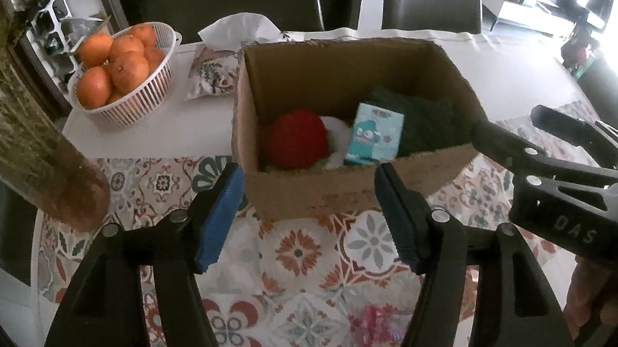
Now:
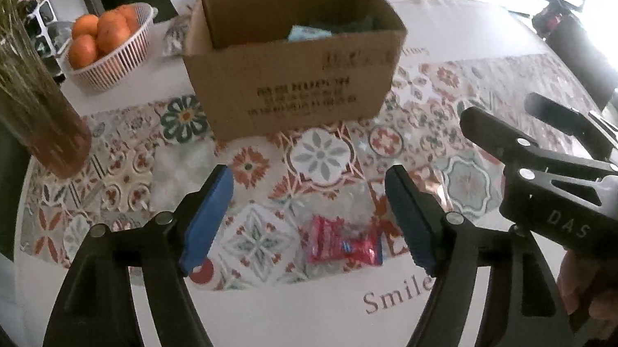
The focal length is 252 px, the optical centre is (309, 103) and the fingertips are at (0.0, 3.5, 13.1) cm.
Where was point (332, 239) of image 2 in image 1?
[383, 330]
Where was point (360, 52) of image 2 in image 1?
[443, 165]
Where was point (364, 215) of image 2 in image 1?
[411, 301]
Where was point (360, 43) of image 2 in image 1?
[446, 160]
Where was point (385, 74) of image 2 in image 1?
[457, 170]
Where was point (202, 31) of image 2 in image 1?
[248, 106]
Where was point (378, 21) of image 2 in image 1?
[457, 104]
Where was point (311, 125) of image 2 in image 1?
[366, 207]
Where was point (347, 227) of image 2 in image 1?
[396, 314]
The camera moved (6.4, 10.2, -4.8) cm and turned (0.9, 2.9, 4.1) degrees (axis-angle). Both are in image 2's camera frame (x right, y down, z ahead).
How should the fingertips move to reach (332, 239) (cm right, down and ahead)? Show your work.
Same point in image 1: (383, 330)
Lens distortion: too large to triangulate
Depth ≈ 22.6 cm
Right of the camera ≈ 2.3 cm
Down from the camera ≈ 13.8 cm
From the fingertips = (right, down, depth) - fingertips = (2.3, 13.8, 22.6) - (0.0, 3.5, 13.1) = (2.3, 10.3, 9.5) cm
Between the fingers? no
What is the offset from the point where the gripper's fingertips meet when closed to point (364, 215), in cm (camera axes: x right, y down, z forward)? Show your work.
Same point in image 1: (411, 301)
Lens distortion: too large to triangulate
Depth ≈ 26.4 cm
Right of the camera ≈ 6.3 cm
Down from the camera ≈ 12.9 cm
From the fingertips = (right, down, depth) - fingertips = (6.3, 12.9, 26.4) - (0.0, 3.5, 13.1) = (6.3, 9.4, 13.3) cm
Between the fingers? no
